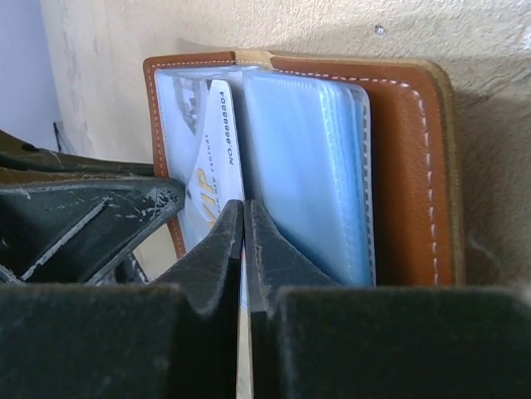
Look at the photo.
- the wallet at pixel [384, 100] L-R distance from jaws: Right by 1 in
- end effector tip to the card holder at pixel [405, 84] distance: 3 in
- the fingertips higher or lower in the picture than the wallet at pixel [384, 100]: Lower
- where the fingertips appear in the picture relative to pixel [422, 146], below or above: Below
